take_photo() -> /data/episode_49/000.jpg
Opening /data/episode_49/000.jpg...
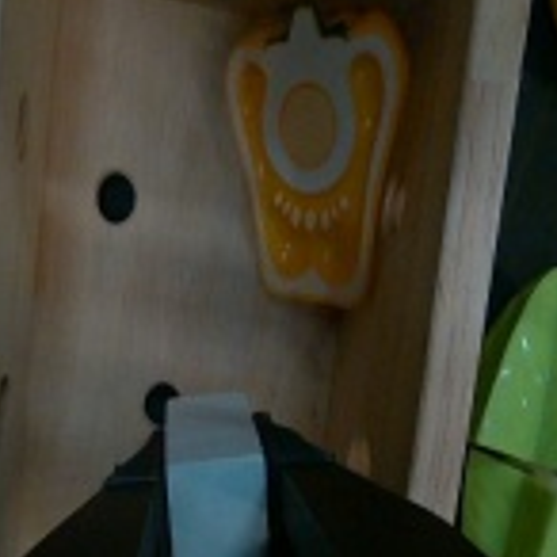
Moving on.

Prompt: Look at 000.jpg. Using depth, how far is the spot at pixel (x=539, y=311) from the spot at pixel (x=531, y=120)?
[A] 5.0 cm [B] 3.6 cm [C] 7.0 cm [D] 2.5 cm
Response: [A] 5.0 cm

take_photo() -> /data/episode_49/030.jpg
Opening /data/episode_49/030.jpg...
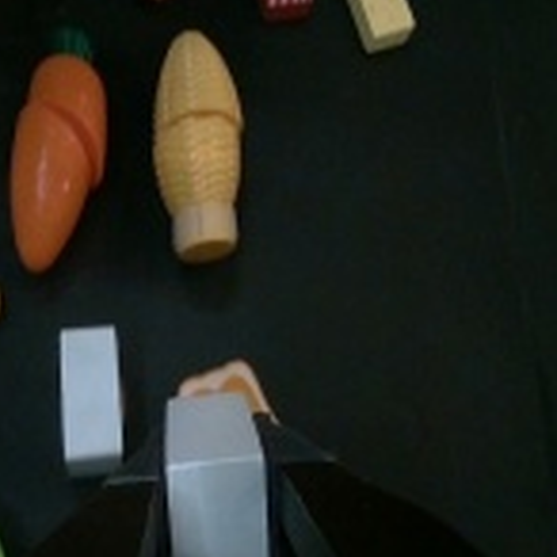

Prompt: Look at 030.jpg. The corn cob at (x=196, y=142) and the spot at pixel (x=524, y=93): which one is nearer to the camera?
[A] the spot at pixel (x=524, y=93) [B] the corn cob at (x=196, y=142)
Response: [B] the corn cob at (x=196, y=142)

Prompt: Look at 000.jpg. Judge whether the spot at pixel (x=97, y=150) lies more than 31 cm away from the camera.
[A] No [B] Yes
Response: [A] No

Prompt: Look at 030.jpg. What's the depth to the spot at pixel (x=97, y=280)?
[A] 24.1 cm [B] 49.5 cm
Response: [A] 24.1 cm

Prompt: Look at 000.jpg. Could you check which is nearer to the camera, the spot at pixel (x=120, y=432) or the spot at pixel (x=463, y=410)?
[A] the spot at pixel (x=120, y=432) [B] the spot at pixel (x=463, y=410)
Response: [B] the spot at pixel (x=463, y=410)

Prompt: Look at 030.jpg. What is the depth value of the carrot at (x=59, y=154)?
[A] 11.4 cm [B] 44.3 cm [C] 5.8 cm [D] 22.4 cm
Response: [D] 22.4 cm

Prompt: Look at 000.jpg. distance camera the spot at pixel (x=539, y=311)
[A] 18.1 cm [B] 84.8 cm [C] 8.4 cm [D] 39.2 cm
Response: [A] 18.1 cm

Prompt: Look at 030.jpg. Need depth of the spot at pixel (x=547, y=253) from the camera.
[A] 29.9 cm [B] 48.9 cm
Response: [A] 29.9 cm

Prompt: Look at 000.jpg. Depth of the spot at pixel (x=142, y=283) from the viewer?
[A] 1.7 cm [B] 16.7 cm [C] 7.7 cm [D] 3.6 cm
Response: [B] 16.7 cm

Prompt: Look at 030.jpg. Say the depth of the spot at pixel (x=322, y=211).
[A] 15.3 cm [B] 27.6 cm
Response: [B] 27.6 cm

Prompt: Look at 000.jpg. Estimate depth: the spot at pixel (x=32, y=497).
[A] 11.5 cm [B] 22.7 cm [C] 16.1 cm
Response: [C] 16.1 cm

